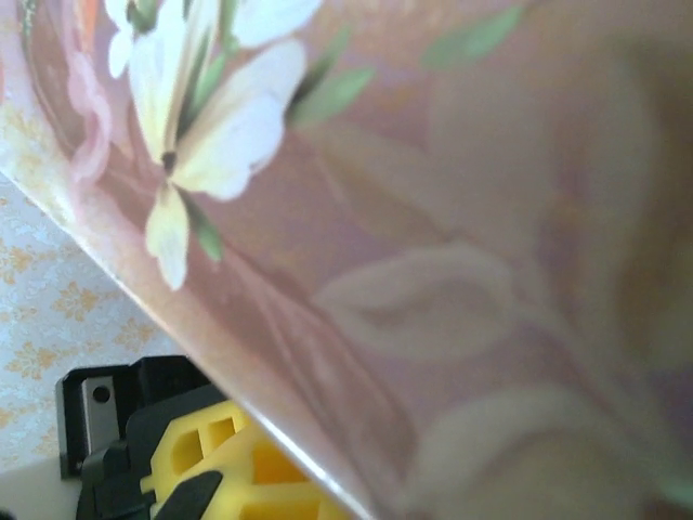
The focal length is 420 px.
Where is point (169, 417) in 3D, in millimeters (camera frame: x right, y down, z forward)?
(-52, 46, 119)

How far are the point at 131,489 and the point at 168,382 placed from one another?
0.049 meters

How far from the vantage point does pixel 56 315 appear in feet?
1.831

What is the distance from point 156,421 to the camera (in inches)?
4.77

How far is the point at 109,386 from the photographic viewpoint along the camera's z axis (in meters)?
0.156

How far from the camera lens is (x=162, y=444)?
0.381 ft

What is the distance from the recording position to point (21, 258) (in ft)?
1.698

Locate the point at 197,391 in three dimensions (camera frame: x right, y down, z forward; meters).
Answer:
(-0.044, 0.038, 0.120)

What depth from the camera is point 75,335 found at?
0.577 metres

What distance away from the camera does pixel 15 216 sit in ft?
1.649

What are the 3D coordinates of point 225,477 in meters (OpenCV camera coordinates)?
(-0.018, 0.032, 0.060)

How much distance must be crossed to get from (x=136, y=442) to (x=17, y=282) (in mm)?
534

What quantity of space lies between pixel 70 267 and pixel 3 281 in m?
0.071

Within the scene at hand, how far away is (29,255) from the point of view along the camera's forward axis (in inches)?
20.54

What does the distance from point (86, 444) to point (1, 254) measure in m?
0.488

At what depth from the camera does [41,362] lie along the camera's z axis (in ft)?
1.828
